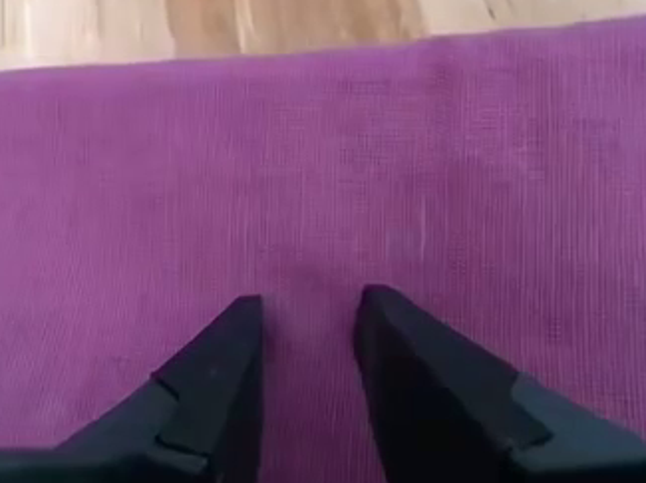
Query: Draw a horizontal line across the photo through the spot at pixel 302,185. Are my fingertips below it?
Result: Yes.
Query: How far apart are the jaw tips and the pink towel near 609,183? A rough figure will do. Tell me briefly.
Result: Something like 2 inches.
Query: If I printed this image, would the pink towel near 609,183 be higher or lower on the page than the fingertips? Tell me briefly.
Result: In the image, the pink towel near 609,183 appears higher than the fingertips.
